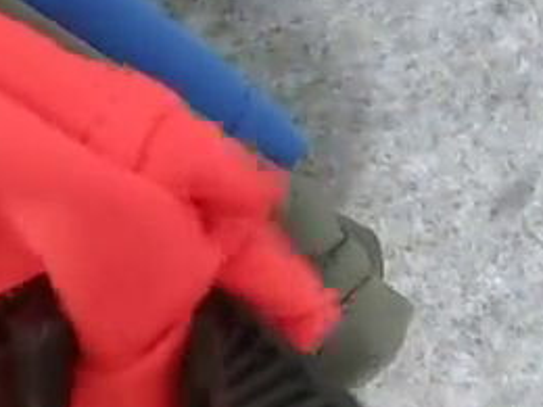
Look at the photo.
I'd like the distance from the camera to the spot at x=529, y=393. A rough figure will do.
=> 9 inches
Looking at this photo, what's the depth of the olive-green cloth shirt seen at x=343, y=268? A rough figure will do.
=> 7 inches
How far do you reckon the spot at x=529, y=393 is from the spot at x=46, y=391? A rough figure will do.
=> 6 inches
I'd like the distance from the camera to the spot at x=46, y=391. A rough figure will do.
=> 5 inches
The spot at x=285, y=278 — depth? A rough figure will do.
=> 5 inches
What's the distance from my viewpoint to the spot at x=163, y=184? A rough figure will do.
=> 5 inches
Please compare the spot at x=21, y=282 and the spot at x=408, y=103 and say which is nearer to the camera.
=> The spot at x=21, y=282
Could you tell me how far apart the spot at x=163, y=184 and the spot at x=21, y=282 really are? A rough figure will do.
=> 1 inch
